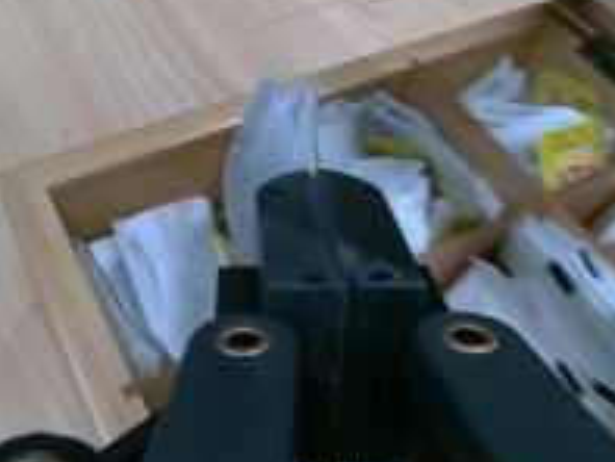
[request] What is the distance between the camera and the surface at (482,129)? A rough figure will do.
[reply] ~23 centimetres.
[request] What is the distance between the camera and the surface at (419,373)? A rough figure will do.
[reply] ~7 centimetres.
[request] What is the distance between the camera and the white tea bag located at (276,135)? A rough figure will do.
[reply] ~11 centimetres.
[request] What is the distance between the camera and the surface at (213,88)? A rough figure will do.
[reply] ~33 centimetres.
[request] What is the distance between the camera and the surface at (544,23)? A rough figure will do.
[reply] ~28 centimetres.
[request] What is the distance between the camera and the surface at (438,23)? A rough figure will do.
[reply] ~39 centimetres.
